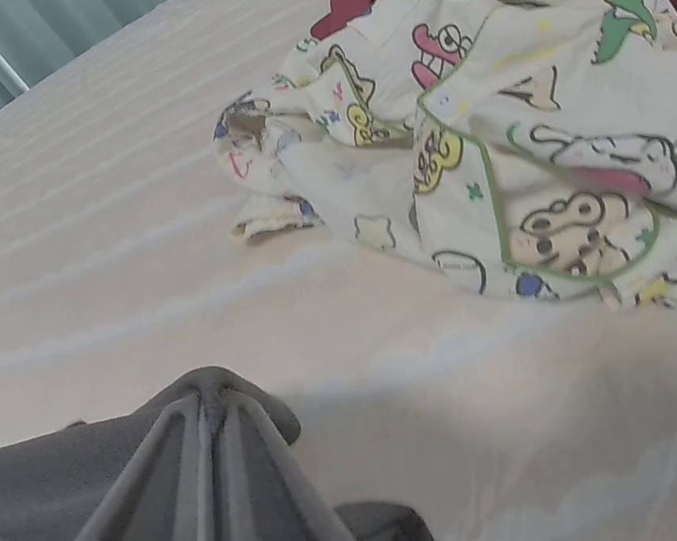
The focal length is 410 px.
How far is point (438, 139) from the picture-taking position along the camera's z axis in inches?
6.79

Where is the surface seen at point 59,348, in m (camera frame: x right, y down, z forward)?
(-0.193, 0.065, 0.252)

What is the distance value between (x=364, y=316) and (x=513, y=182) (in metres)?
0.090

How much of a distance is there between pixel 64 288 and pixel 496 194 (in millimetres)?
311

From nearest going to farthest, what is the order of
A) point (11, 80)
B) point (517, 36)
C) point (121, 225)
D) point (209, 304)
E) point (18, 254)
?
point (517, 36) → point (209, 304) → point (121, 225) → point (18, 254) → point (11, 80)

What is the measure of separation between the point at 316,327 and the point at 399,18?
0.173 meters

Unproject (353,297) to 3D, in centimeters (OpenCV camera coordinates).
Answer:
(0.8, 1.3, 21.4)

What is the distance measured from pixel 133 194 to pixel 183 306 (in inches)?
6.22

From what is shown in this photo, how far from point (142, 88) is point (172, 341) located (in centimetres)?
44.4

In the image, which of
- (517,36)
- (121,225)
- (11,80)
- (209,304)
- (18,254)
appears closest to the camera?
(517,36)

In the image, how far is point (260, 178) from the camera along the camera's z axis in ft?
0.822

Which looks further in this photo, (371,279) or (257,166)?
(257,166)

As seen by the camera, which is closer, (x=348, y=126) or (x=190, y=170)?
(x=348, y=126)

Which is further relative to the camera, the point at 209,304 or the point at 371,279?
the point at 209,304

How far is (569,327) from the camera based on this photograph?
6.84 inches

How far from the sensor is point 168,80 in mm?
475

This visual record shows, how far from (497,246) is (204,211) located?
20.4cm

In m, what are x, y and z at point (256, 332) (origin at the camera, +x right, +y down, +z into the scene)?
(-0.042, 0.033, 0.219)

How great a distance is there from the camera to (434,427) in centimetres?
17.0

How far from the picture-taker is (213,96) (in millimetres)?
393

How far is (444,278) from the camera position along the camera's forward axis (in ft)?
0.671

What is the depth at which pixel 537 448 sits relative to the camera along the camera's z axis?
0.506 ft

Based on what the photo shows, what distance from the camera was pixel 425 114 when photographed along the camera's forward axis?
192 mm
